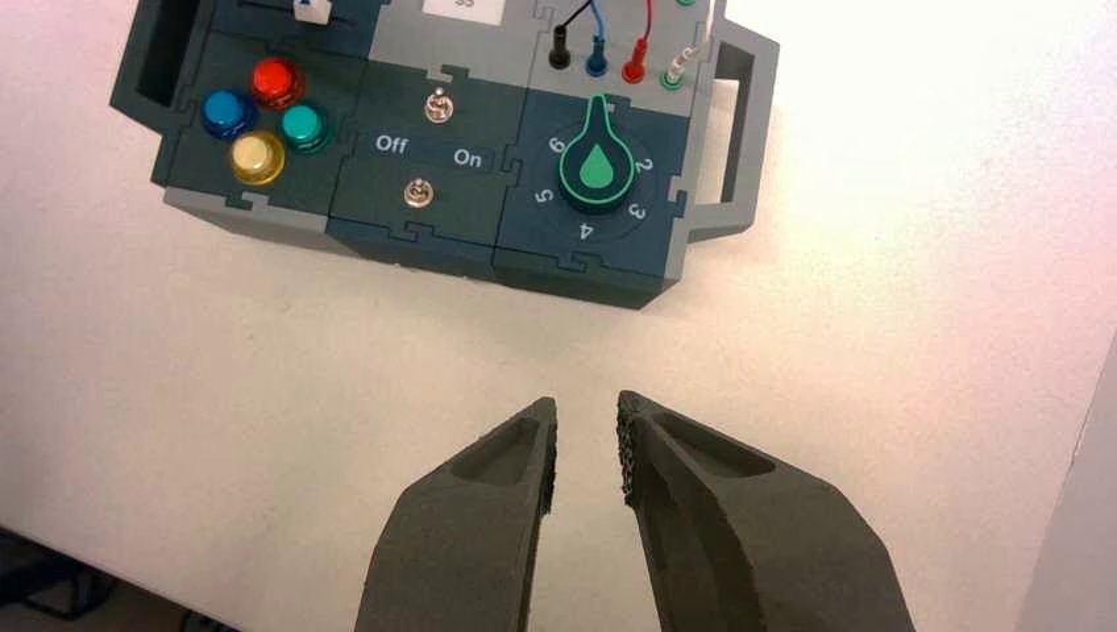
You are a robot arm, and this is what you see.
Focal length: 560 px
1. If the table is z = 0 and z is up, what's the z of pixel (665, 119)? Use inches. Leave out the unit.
3.5
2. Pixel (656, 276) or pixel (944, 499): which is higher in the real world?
pixel (656, 276)
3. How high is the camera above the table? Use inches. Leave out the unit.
16.3
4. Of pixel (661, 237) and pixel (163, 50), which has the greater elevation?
pixel (661, 237)
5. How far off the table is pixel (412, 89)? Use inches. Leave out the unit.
3.5
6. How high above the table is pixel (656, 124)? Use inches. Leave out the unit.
3.5
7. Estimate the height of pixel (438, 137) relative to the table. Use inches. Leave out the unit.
3.5
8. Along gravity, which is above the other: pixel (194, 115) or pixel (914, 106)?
pixel (194, 115)
